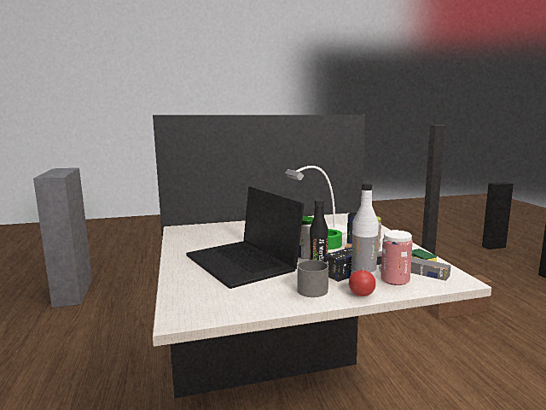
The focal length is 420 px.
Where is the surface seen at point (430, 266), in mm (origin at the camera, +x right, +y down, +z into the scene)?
(489, 190, 1263)

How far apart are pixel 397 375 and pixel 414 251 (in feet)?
3.524

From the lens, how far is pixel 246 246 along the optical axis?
1563 mm

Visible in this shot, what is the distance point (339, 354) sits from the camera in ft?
7.387

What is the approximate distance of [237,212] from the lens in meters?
1.952

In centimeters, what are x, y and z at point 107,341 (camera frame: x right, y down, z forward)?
(-100.3, 83.0, 262.9)

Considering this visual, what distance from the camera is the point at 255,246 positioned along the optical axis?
5.099 feet

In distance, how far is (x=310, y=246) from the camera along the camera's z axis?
1.332 meters

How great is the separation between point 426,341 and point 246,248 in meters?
1.554

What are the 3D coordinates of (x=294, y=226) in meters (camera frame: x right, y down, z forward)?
(0.070, 0.070, 1.342)

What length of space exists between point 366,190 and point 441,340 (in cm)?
174.7

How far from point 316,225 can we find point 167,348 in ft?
5.375

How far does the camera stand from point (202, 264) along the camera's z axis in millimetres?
1396

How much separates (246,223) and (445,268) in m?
0.739

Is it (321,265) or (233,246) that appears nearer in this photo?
(321,265)

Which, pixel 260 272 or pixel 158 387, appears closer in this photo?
pixel 260 272

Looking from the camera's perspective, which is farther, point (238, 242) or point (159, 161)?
point (159, 161)

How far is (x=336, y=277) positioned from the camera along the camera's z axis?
1.259 m

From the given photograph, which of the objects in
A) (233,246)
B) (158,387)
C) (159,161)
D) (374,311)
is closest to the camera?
(374,311)

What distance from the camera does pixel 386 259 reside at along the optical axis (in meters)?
1.219

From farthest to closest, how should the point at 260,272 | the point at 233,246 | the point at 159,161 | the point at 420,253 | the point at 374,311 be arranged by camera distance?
1. the point at 159,161
2. the point at 233,246
3. the point at 420,253
4. the point at 260,272
5. the point at 374,311

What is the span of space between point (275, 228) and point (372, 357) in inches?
52.31

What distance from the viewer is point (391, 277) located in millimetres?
1216
